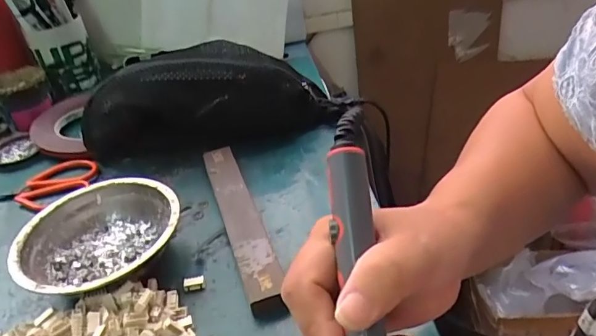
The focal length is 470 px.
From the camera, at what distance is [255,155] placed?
1.657 feet

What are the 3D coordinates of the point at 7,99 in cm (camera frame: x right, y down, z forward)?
(-36.4, -8.6, 59.1)

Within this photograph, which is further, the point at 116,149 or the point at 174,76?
the point at 116,149

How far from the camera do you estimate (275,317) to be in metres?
0.338

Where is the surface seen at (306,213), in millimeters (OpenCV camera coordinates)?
(8, 41, 424)

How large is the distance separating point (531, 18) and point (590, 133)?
574 millimetres

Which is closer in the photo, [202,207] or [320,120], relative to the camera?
[202,207]

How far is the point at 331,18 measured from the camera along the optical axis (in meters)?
0.691

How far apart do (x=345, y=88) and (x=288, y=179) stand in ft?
1.205

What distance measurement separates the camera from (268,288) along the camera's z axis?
0.339m

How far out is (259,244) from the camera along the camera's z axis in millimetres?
376

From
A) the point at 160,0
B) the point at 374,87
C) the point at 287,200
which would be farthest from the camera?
the point at 374,87

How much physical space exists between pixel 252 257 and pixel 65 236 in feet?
0.565

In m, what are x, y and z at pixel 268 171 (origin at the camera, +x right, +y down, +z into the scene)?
(-0.031, 0.003, 0.483)

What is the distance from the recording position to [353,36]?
28.65 inches

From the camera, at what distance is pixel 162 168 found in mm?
505

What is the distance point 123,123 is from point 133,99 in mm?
38

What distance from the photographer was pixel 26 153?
54.8 cm

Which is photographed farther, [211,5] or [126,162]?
[211,5]

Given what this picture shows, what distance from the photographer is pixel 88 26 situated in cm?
68.5

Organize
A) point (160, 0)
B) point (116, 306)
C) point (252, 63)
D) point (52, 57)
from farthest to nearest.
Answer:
point (160, 0), point (52, 57), point (252, 63), point (116, 306)

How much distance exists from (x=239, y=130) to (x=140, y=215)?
0.144 m

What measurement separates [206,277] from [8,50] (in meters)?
0.485
